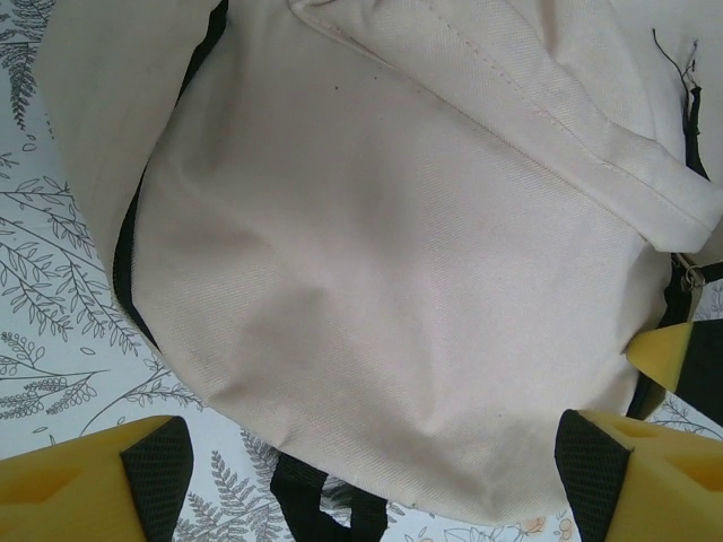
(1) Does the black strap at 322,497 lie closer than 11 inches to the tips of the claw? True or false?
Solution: true
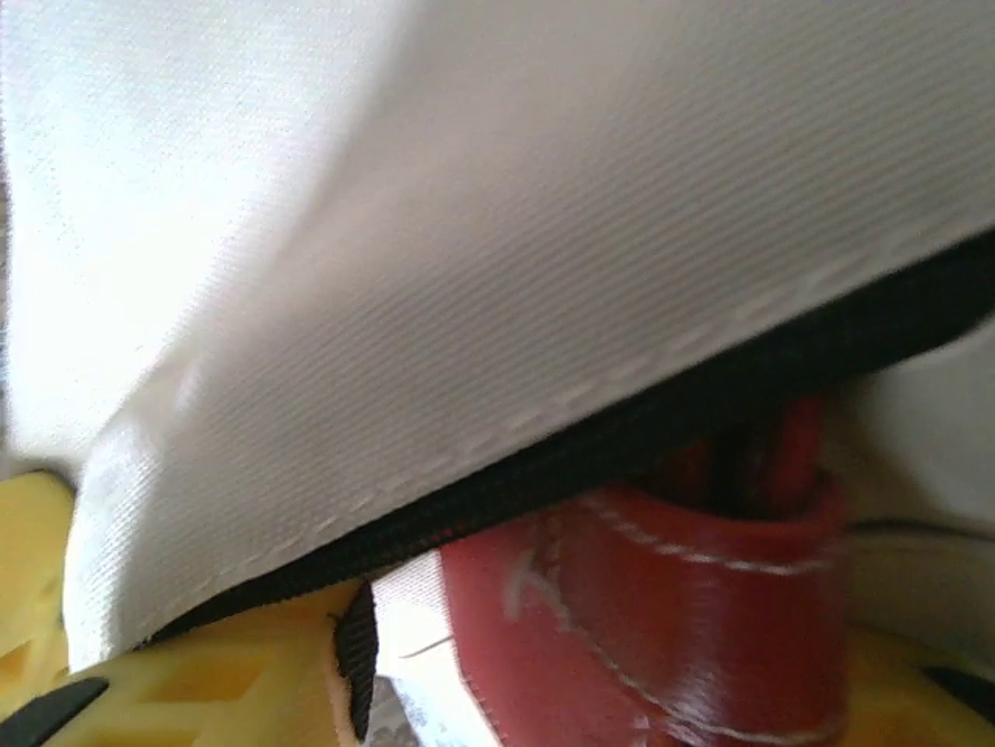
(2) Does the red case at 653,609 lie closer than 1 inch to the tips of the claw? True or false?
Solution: false
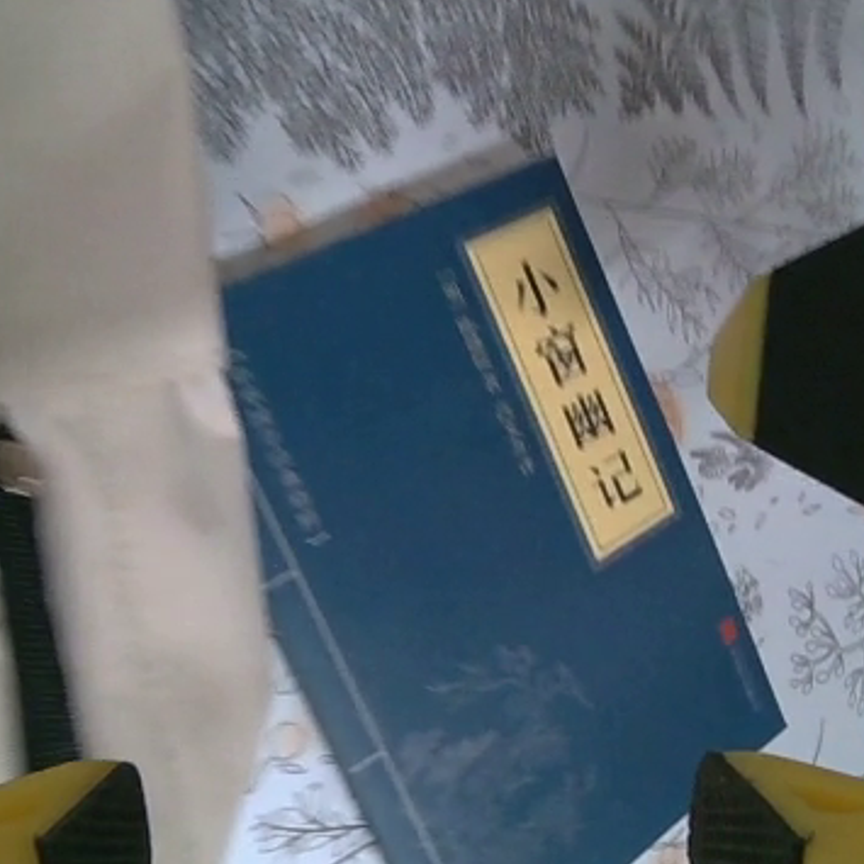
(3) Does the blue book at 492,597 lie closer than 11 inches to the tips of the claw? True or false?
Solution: true
